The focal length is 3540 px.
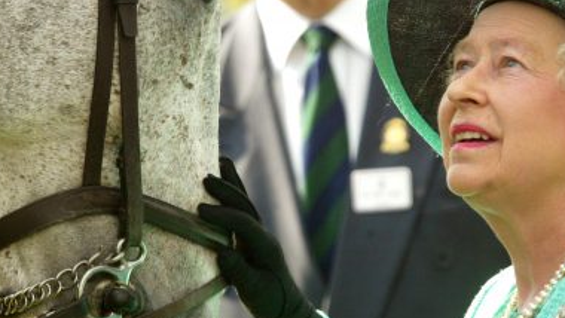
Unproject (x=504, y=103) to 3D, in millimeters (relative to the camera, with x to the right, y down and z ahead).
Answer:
(380, -95, 6041)

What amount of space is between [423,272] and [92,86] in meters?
2.96

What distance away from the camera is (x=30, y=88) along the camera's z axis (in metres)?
6.26

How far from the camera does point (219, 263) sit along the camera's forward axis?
6.52 meters

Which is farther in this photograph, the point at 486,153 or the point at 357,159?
the point at 357,159

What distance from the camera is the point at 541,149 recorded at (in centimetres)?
603

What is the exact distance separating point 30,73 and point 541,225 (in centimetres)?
94

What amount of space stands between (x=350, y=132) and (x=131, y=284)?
330cm

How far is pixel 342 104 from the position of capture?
9.60 metres

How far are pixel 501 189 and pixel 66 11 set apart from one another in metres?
0.86

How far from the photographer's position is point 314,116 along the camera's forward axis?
955 cm

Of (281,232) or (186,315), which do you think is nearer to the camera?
(186,315)

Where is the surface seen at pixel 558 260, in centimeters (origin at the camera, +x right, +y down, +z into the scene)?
(48, 18, 615)

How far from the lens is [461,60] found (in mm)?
6369

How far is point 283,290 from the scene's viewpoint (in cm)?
657

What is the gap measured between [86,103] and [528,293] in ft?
2.80

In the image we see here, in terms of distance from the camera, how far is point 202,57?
6.56 metres

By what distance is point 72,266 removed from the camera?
629cm

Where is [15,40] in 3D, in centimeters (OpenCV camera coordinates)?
(-47, -21, 627)

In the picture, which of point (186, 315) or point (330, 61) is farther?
point (330, 61)

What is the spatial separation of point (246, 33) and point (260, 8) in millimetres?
120
